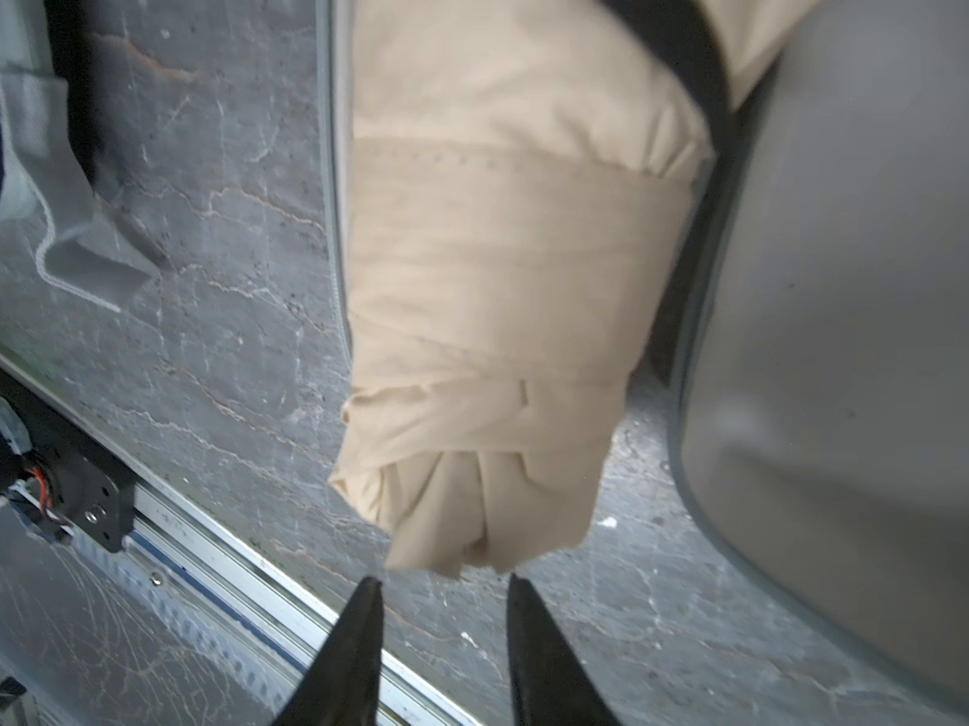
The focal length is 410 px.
- whats the distance to the beige umbrella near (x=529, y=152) from the gripper fingers
A rough figure will do.
- approx. 9 cm
